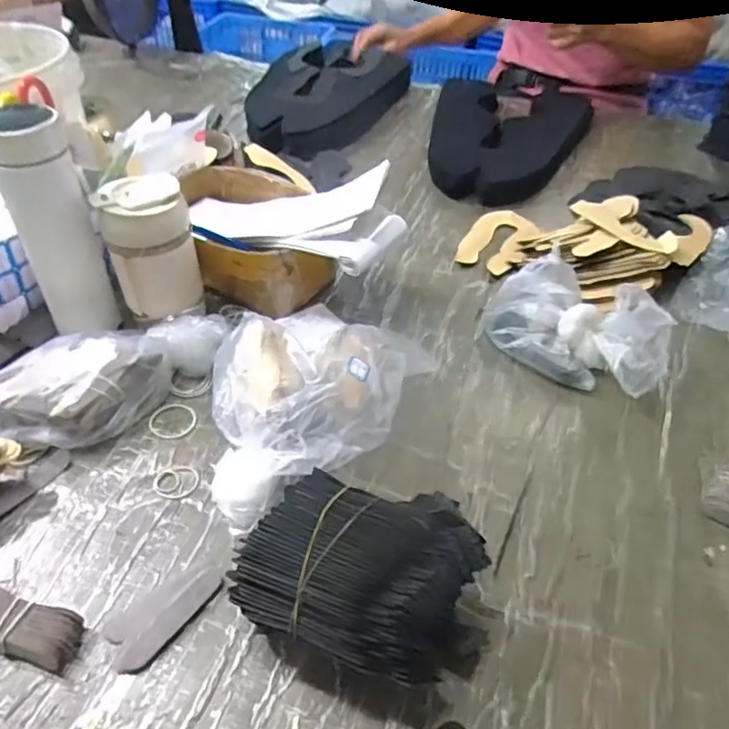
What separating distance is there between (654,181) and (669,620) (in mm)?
626

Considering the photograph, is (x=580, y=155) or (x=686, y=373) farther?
(x=580, y=155)

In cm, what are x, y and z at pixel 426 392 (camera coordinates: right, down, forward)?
(6.0, 2.7, 57.2)

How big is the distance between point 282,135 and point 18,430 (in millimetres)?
585

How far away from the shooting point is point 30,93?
1.973 ft

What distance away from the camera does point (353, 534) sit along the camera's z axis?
1.254 feet

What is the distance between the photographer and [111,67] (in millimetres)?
1119

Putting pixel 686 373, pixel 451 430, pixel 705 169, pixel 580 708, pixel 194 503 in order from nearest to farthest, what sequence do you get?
pixel 580 708 < pixel 194 503 < pixel 451 430 < pixel 686 373 < pixel 705 169

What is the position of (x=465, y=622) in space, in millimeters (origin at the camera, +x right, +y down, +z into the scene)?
(74, 187, 431)

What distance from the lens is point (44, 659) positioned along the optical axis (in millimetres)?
398

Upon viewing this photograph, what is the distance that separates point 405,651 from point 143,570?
0.217 m

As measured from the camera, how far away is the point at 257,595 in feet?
1.228

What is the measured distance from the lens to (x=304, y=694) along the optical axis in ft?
1.292

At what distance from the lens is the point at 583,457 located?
53.0 centimetres

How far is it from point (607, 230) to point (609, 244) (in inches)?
0.99

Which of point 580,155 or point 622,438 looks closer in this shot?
point 622,438

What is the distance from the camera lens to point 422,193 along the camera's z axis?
845mm

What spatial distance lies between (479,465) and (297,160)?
59.0 cm

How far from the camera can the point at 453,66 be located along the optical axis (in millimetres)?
1186

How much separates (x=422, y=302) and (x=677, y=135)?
0.576 m

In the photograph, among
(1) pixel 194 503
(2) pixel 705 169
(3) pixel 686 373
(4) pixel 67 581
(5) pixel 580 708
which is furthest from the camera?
(2) pixel 705 169

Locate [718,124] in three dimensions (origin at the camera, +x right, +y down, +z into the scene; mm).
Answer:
(528, -357, 883)

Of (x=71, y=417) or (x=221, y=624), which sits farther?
(x=71, y=417)
